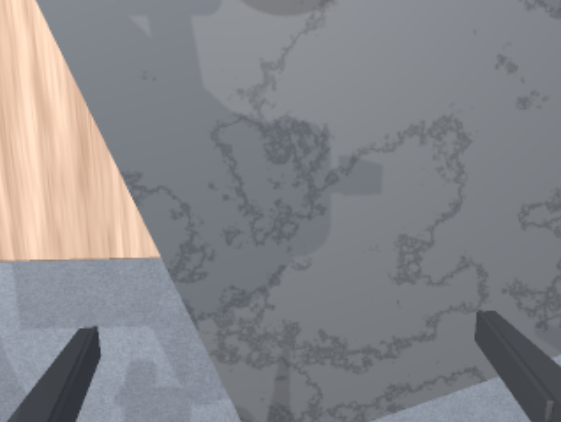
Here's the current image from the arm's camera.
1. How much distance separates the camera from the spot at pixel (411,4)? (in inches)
about 12 inches
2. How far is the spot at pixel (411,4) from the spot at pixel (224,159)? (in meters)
about 0.14 meters
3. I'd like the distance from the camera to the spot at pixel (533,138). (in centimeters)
about 35 centimeters
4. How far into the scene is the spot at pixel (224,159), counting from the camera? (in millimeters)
about 339 millimeters
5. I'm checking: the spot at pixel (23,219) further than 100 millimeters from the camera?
yes
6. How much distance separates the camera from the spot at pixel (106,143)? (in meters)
about 0.33 meters
